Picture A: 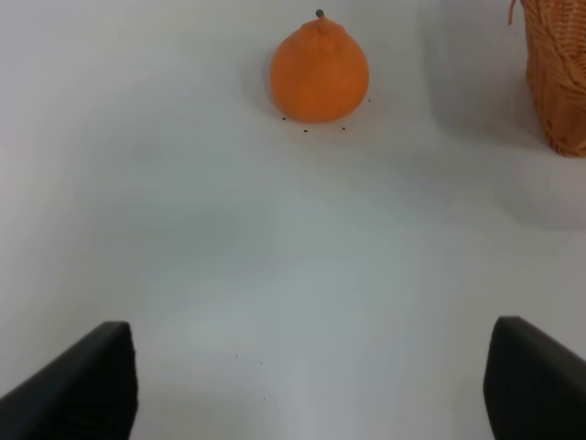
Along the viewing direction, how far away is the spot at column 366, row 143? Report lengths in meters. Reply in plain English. About 0.482 meters from the camera.
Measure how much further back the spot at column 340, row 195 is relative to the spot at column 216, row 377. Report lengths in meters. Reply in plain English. That's about 0.085 meters.
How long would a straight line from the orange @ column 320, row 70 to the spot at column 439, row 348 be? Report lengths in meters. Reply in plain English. I get 0.228 meters.
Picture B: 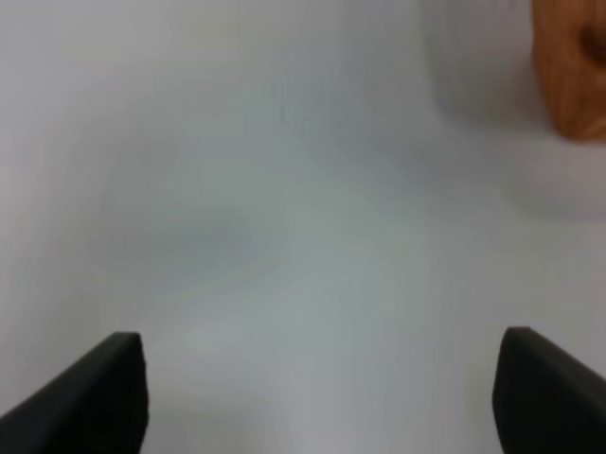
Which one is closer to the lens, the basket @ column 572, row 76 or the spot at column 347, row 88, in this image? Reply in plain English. Pretty sure it's the basket @ column 572, row 76.
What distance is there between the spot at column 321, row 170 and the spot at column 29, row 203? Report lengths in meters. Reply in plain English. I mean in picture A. My estimate is 0.232 meters.
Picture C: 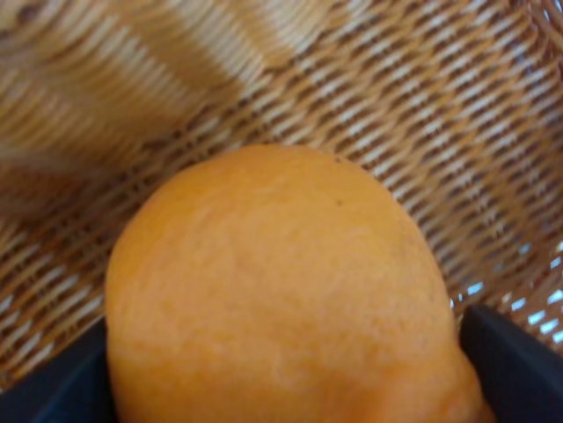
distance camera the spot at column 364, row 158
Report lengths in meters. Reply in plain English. About 0.186 meters.
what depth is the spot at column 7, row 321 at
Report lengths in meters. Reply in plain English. It's 0.181 meters away.
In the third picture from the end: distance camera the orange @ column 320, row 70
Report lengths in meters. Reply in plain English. It's roughly 0.438 meters from the lens.
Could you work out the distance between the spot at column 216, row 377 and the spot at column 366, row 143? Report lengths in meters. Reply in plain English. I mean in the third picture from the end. They're about 0.235 meters apart.
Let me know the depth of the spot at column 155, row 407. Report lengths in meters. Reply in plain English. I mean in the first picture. Its depth is about 0.355 meters.
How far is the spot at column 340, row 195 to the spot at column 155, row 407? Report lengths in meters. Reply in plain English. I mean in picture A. That's roughly 0.210 meters.
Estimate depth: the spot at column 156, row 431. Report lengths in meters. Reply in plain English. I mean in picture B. 0.349 meters or so.
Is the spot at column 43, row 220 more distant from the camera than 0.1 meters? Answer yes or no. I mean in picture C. yes
